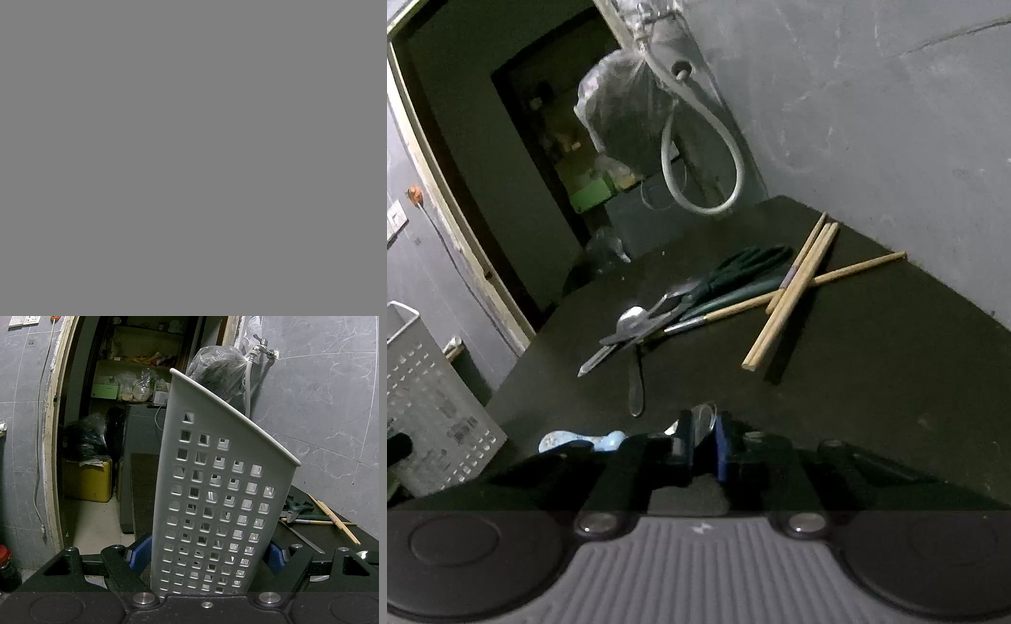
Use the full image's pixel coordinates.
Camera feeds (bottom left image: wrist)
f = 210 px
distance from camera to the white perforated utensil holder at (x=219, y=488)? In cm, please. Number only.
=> 9.5
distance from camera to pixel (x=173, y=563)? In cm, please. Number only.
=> 11.2
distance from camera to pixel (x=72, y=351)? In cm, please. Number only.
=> 78.7
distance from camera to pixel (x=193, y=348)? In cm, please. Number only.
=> 189.8
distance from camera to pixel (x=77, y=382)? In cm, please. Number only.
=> 171.0
